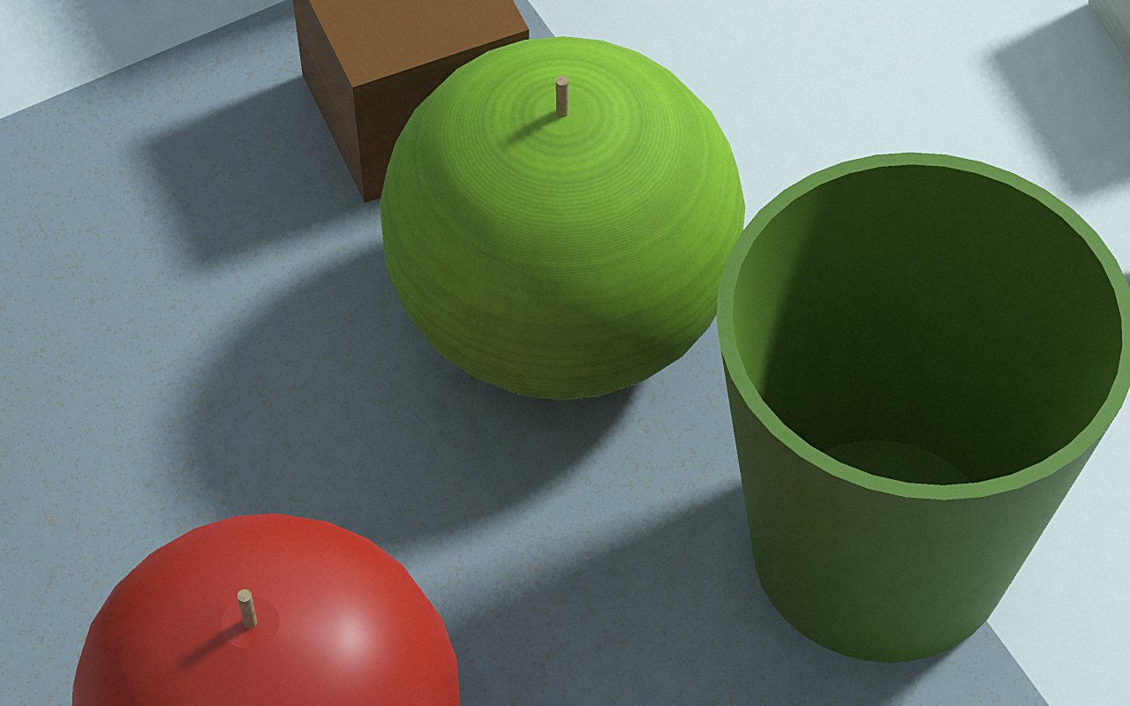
1. Check whether the distance from the camera to point (220,674) exceeds 61 centimeters. Write 1 for yes and 0 for no.
0
2. If I'm looking through this camera, how far away is the cup at (913,383)? I need it in centimeters.
I'd say 55.4 centimeters.
3. What distance separates point (186,561) from the camera? I need it in centimeters.
It's roughly 48.5 centimeters from the lens.
4. What's the depth of point (115,173) in this frame? I need it in centimeters.
I'd estimate 61.5 centimeters.
5. What's the range from the camera to point (612,282)? I need it in centimeters.
Depth: 52.9 centimeters.
6. Please give distance of point (689,218) from the cup at (913,383). I need it in centimeters.
About 6.2 centimeters, straight-line.
7. the depth at point (526,189)? I need it in centimeters.
I'd estimate 52.7 centimeters.
8. Find the distance between point (971,341) and the camera. I need it in centimeters.
It's roughly 53.9 centimeters from the lens.
